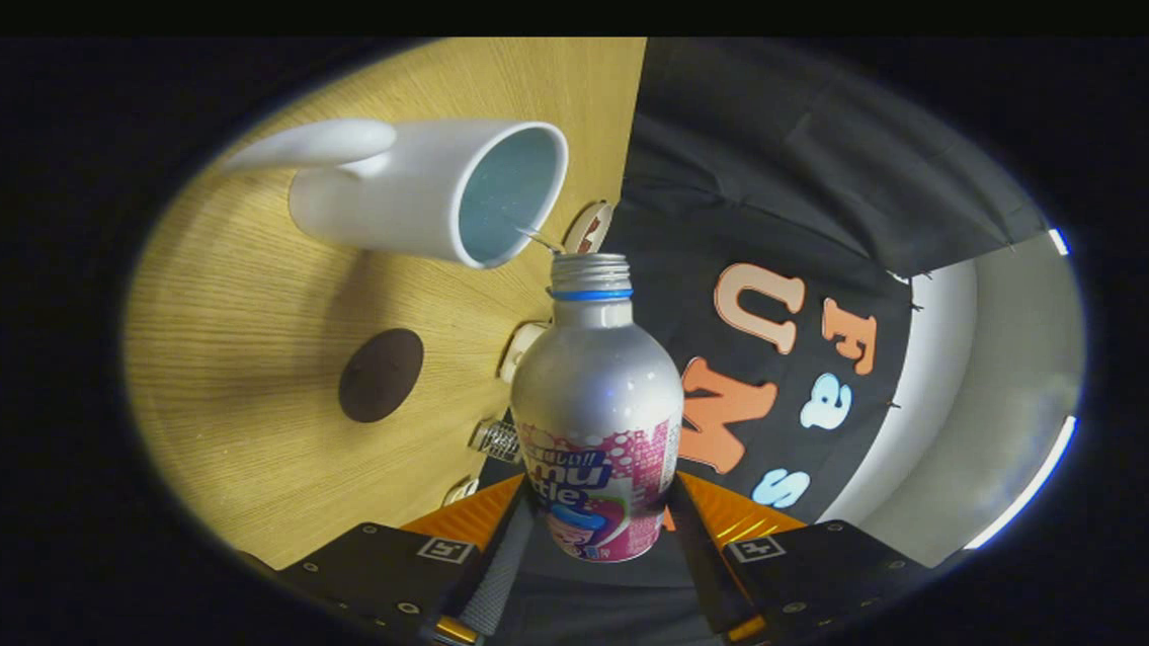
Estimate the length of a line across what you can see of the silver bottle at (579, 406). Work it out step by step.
True span ≈ 6.3 cm
Opposite edges: (511, 402), (681, 414)
Apparent span = √((681 − 511)² + (414 − 402)²) = 170 px
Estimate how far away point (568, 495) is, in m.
0.119
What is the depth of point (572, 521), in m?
0.125
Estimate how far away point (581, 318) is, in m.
0.111
